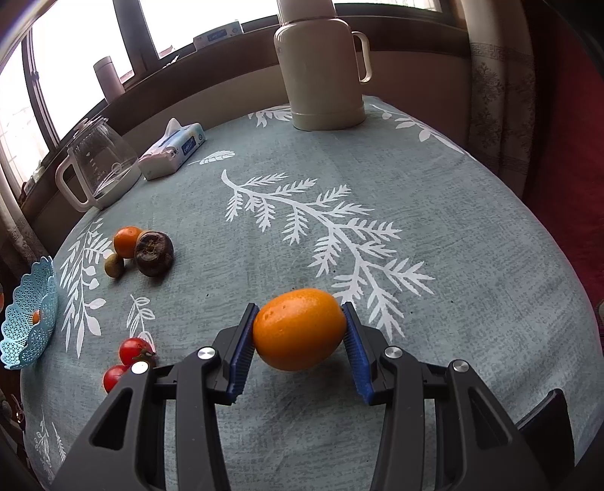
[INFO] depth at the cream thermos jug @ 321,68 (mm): 254
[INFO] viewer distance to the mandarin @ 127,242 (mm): 204
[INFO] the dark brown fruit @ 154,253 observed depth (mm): 185
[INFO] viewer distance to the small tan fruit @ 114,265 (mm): 200
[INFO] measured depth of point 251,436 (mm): 93
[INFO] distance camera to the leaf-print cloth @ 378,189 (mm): 201
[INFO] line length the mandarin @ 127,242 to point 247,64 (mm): 516
